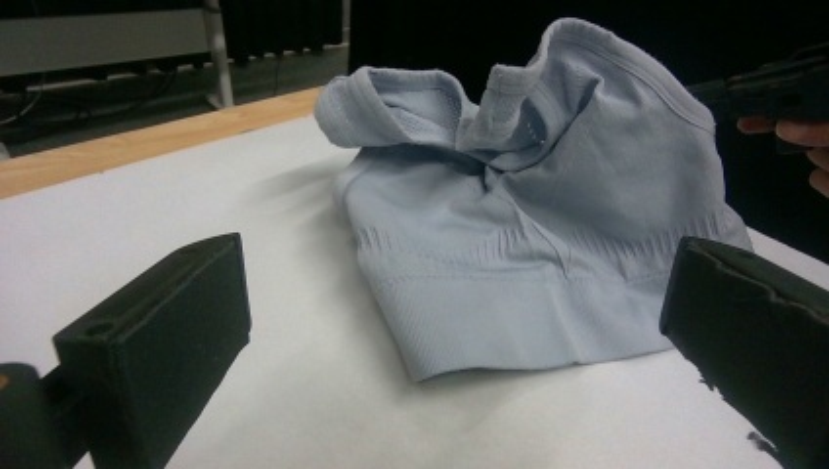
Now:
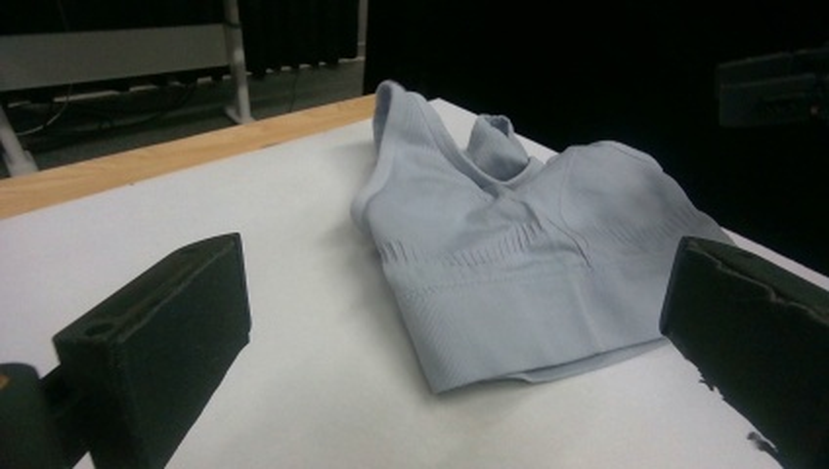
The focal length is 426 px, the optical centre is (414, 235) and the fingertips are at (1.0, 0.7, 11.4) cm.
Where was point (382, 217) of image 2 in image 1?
[358, 203]
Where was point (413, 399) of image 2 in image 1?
[396, 389]
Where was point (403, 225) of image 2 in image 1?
[379, 212]
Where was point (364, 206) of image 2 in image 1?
[343, 191]
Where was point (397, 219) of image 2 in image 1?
[374, 206]
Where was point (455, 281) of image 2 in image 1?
[432, 269]
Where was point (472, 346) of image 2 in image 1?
[451, 335]
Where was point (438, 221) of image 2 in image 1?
[419, 208]
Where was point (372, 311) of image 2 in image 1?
[349, 299]
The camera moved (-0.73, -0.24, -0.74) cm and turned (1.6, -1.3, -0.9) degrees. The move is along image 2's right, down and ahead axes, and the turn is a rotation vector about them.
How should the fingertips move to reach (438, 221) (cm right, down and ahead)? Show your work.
Same point in image 1: (419, 208)
Lens distortion: small
Corrected for the turn = (419, 208) rotated by (-1.6, 1.3, 0.9) degrees = (429, 220)
Disparity in x = 429 - 438 = -9 px, too small to triangulate
Depth by eye: about 31.5 cm
Right of the camera = (x - centre x) * depth / focal length = (438 - 414) * 31.5 / 426 = 1.8 cm
Down from the camera = (y - centre y) * depth / focal length = (221 - 235) * 31.5 / 426 = -1.0 cm
Offset = (right, down, depth) - fingertips = (1.8, -1.0, 31.5) - (1.0, 0.7, 11.4) = (0.8, -1.7, 20.1) cm
Would the fingertips close on that exact spot? no
